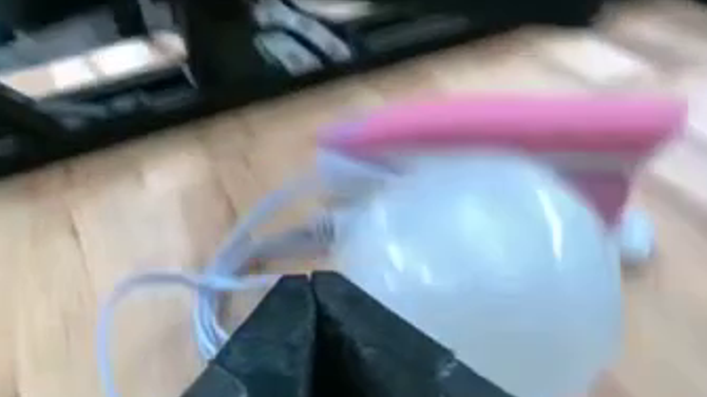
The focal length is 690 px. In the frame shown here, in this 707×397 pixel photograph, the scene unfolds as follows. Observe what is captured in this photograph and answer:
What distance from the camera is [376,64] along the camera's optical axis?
0.500 m

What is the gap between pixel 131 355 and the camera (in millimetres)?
294

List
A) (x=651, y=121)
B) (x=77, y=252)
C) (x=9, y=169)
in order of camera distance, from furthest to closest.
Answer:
(x=9, y=169) → (x=77, y=252) → (x=651, y=121)

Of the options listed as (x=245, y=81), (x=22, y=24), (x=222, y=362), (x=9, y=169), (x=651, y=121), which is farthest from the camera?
(x=245, y=81)

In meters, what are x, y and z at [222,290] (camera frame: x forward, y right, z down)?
(0.324, -0.063, 0.044)

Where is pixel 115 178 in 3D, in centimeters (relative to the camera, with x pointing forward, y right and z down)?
(40.8, -14.7, -1.2)

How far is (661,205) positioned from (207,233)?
22.7 centimetres

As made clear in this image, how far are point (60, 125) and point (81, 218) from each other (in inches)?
3.04

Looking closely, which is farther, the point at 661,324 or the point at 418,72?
the point at 418,72

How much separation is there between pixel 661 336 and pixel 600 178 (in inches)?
2.65

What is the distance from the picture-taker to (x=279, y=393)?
0.224 feet

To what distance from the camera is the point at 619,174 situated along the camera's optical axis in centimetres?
30.4

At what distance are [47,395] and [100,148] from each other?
0.200m

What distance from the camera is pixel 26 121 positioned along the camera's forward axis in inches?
16.00

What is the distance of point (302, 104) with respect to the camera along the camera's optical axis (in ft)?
1.539

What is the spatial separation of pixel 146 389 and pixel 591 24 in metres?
0.218

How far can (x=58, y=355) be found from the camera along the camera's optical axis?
0.295m

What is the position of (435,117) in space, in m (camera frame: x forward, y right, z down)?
(0.323, 0.036, -0.037)

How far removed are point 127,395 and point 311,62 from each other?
27.4 cm

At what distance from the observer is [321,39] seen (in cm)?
49.3

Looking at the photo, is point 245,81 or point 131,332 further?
point 245,81

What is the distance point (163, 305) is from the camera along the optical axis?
1.048 feet

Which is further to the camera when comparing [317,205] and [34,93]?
[34,93]
